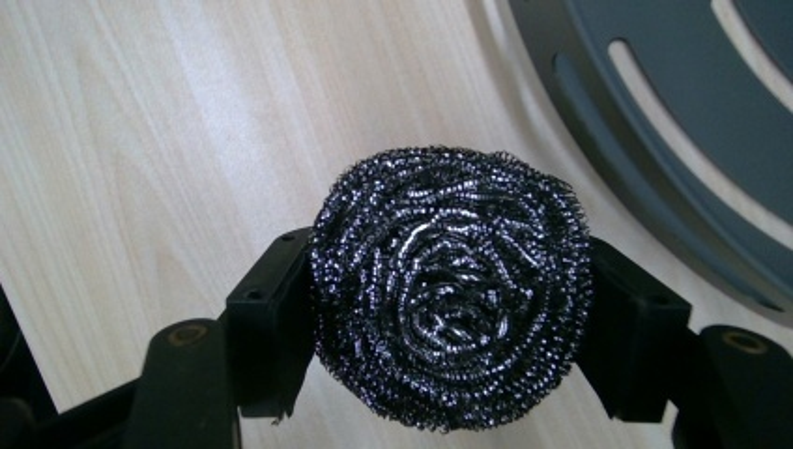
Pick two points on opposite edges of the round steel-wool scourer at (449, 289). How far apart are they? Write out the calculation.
True span ≈ 4.8 cm
Opposite edges: (315, 289), (590, 289)
Span in pixels = 590 - 315 = 275 px
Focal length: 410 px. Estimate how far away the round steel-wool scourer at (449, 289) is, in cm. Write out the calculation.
Depth = focal length * true span / span in pixels = 410 * 4.8 / 275 = 7.2 cm
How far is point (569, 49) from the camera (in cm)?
13.5
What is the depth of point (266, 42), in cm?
15.9
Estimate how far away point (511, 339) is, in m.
0.07
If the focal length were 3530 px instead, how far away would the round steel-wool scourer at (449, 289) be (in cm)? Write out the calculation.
Depth = focal length * true span / span in pixels = 3530 * 4.8 / 275 = 61.6 cm
